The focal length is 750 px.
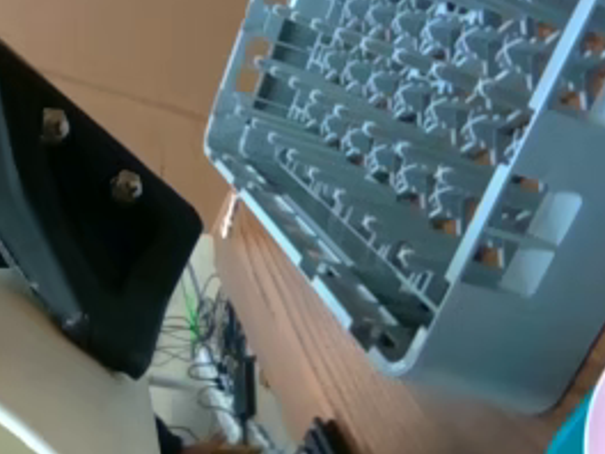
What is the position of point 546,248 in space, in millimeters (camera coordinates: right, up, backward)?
(124, -12, -417)

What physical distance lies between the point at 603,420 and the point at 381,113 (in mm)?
348

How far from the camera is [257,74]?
32.83 inches

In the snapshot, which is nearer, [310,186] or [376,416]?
[376,416]

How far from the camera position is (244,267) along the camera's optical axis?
2.980 ft

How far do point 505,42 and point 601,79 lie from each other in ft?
0.570

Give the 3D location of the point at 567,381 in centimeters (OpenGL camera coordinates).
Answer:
(15.0, -9.0, -45.7)

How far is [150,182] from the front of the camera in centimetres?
16.4

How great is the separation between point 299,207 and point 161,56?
0.307 metres

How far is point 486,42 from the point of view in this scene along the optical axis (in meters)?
0.576

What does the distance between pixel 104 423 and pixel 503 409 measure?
17.61 inches

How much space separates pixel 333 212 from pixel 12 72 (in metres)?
0.492

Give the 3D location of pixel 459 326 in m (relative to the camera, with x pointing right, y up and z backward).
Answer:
(0.082, -0.054, -0.419)

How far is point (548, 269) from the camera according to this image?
0.422 metres

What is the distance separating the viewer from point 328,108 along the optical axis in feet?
2.414

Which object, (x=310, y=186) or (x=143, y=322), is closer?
(x=143, y=322)

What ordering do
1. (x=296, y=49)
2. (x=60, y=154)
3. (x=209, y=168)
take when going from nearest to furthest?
(x=60, y=154) < (x=296, y=49) < (x=209, y=168)

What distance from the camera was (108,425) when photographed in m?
0.086

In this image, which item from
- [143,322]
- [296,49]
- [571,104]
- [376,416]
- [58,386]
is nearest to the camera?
[58,386]

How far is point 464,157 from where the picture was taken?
564 millimetres

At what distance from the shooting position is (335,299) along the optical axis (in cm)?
50.6

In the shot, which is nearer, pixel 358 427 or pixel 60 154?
pixel 60 154

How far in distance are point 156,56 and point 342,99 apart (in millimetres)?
265
